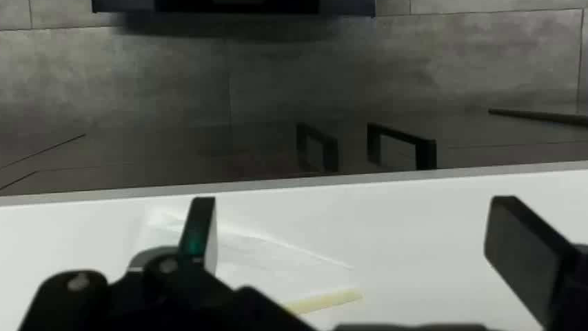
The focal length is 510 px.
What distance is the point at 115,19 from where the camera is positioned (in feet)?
3.983

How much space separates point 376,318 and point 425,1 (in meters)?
1.042

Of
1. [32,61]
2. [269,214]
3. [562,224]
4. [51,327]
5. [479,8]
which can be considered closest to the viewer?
[51,327]

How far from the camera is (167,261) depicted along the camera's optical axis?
11.7 cm

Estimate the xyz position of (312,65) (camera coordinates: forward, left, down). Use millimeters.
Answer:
(1291, -46, -257)

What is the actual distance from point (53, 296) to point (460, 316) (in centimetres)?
42.6

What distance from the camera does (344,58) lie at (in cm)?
129.7

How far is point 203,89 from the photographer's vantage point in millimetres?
1267

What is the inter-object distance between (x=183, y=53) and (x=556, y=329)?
4.065 ft

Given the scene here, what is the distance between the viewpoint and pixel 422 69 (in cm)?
132.5

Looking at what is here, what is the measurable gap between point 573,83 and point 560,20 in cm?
16.9

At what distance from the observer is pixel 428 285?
0.456 m

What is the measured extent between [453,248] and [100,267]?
0.989ft

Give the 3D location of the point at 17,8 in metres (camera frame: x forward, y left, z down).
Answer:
(1.183, 0.675, -0.384)

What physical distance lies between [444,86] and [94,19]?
904 mm

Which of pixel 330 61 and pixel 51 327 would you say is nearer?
pixel 51 327

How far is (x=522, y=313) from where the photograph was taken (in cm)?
47.4

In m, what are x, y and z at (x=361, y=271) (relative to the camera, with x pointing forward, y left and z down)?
(0.444, -0.057, 0.091)

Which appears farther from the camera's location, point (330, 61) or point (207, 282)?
point (330, 61)

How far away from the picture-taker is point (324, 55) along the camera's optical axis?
1290 millimetres

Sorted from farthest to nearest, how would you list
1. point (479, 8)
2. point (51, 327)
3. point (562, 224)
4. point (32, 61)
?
point (479, 8) > point (32, 61) > point (562, 224) > point (51, 327)

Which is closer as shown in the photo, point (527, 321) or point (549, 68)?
point (527, 321)

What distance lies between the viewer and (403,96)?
1.331m
